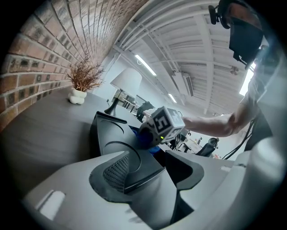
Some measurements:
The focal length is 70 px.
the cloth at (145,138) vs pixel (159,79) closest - The cloth at (145,138).
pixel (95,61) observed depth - 2.04 m.
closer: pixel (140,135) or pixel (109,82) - Pixel (140,135).
